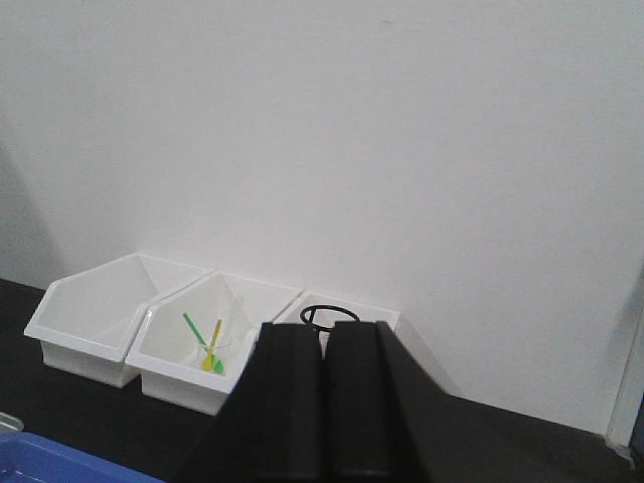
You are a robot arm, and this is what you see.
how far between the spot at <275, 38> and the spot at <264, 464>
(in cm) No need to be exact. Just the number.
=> 76
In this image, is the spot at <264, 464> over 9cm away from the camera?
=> no
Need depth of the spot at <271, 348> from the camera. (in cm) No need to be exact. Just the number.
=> 10
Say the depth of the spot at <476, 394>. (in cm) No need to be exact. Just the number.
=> 77
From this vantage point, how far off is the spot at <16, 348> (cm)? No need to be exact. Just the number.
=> 75
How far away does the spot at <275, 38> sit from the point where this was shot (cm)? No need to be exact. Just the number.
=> 76
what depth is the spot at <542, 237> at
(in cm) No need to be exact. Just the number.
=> 70
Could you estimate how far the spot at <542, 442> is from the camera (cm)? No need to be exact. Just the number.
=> 69
